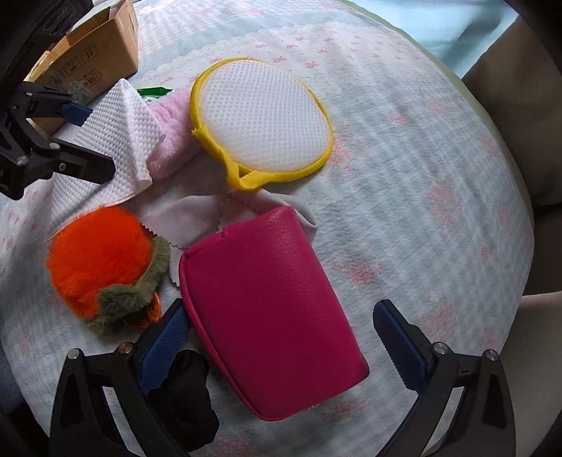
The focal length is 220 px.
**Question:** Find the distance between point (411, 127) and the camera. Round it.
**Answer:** Approximately 0.17 m.

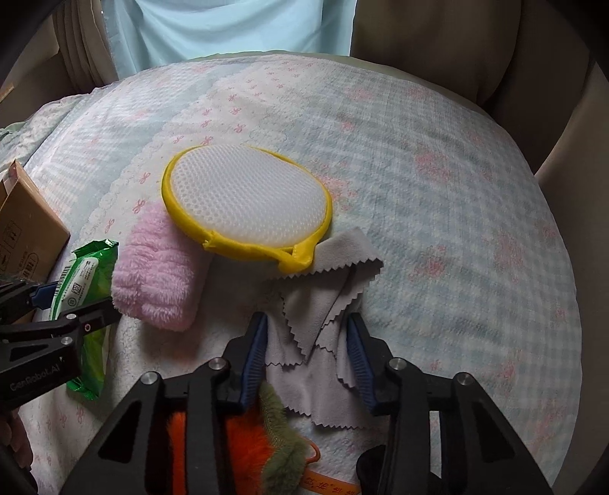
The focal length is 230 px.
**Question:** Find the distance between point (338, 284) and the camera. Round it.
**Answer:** Approximately 0.11 m.

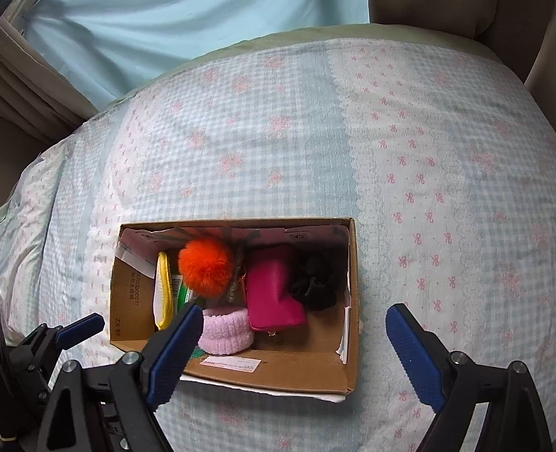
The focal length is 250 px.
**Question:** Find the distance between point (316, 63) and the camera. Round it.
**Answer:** Approximately 0.43 m.

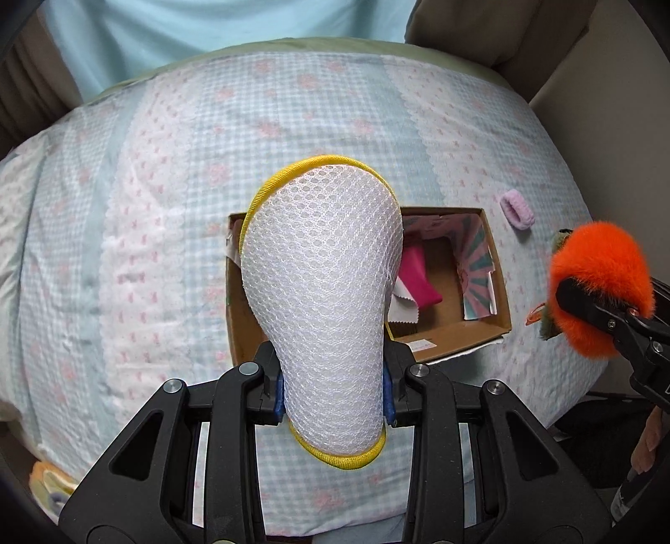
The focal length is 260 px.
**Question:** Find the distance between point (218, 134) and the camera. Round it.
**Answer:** Approximately 0.39 m.

